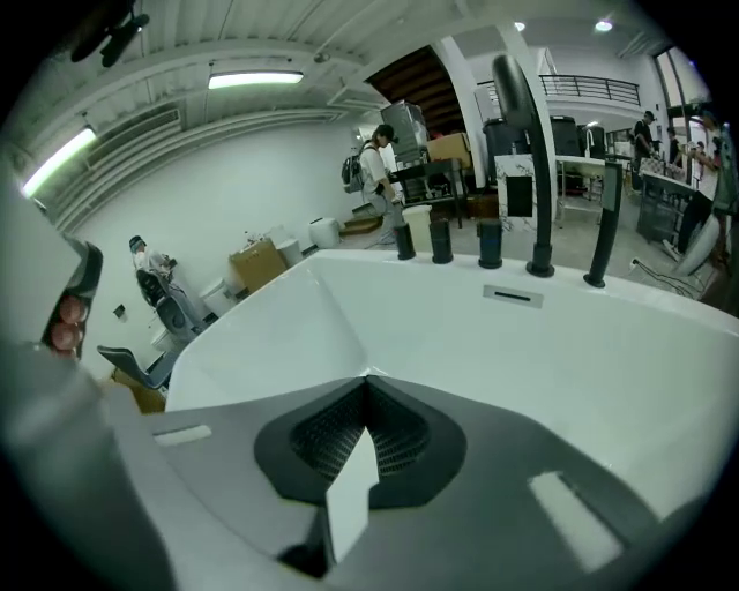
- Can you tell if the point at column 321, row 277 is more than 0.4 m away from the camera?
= Yes.
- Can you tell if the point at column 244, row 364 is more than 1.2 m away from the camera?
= No.
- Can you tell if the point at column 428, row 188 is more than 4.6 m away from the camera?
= No.
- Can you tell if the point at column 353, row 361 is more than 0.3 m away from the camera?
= Yes.
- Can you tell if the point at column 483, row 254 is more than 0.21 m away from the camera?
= Yes.
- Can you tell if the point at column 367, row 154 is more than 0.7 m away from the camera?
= Yes.
